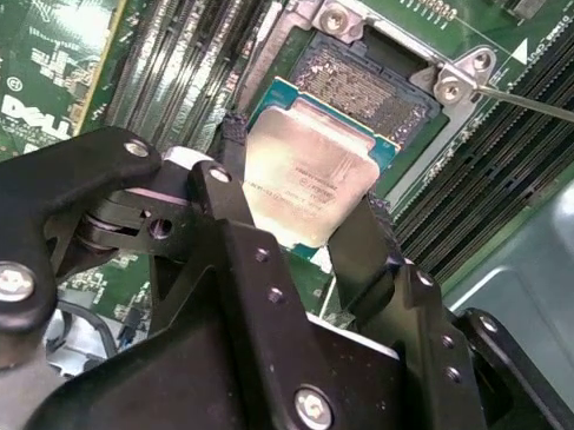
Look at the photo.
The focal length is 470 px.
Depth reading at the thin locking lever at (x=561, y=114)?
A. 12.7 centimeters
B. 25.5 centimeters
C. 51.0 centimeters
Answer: A
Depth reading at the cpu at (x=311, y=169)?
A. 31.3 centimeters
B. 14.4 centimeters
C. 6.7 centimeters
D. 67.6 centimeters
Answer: B
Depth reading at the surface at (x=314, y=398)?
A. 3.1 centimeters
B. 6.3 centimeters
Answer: B
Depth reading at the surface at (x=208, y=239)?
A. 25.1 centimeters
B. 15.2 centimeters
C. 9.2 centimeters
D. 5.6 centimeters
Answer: C
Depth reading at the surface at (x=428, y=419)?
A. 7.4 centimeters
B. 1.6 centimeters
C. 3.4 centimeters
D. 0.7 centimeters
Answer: A
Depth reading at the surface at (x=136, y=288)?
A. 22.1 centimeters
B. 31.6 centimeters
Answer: A
